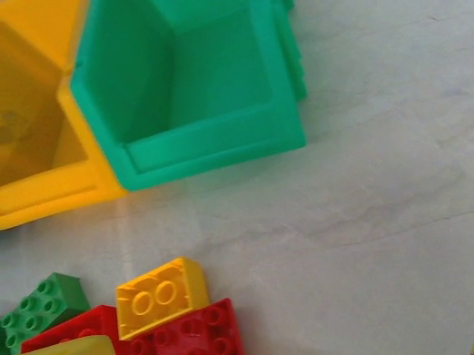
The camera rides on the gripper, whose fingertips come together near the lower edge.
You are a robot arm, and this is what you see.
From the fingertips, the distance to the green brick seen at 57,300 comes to 19.9 centimetres.
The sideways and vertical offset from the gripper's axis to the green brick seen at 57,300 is 14.8 centimetres to the left and 7.4 centimetres down.
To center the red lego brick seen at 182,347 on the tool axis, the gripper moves 5.5 centimetres to the left and 6.8 centimetres down.
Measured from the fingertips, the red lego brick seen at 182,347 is 11.1 centimetres away.
